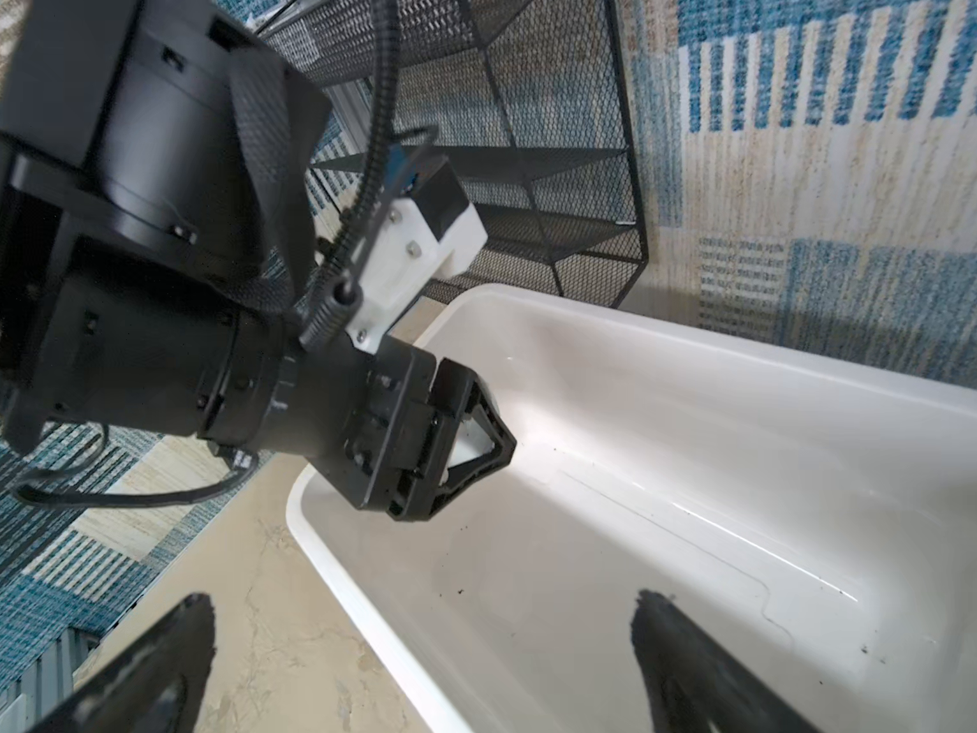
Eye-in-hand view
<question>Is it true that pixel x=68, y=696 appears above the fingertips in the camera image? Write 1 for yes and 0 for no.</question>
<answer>0.</answer>
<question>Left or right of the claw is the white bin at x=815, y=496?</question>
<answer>That's right.</answer>
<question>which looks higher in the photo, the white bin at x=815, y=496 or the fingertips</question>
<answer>In the photo, the white bin at x=815, y=496 appears higher than the fingertips.</answer>
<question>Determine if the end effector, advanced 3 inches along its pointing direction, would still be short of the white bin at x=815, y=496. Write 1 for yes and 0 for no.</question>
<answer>1</answer>
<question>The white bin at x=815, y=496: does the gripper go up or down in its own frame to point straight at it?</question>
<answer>Go down.</answer>
